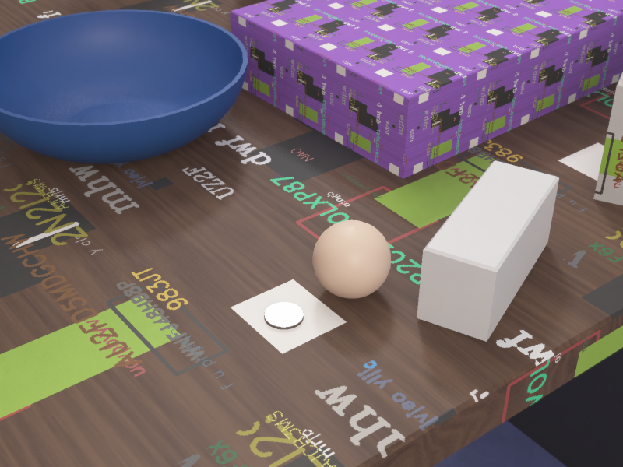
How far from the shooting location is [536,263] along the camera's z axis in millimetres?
526

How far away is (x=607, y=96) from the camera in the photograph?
697 millimetres

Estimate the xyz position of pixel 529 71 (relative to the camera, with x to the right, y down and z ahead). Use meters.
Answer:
(0.142, -0.106, 0.635)

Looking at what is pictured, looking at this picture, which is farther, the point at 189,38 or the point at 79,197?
the point at 189,38

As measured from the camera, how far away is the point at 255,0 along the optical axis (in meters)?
0.847

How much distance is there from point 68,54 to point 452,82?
0.275 metres

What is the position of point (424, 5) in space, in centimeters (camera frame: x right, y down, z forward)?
(8.0, -16.1, 68.8)

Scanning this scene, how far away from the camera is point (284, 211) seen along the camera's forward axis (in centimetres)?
56.7

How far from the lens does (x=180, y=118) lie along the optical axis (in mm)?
563

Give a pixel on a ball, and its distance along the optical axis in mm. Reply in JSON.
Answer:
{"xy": [351, 259], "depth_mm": 473}

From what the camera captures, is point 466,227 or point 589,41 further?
point 589,41

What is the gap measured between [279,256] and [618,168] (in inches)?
8.06

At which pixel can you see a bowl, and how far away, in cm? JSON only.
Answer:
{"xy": [117, 83], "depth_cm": 68.5}

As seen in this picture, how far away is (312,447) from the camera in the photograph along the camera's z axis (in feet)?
1.357

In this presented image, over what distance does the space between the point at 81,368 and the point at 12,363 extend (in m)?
0.033

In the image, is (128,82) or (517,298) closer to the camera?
(517,298)

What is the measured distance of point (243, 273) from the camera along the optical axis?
0.516 metres

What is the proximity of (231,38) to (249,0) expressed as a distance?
0.210 meters

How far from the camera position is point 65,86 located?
26.54 inches
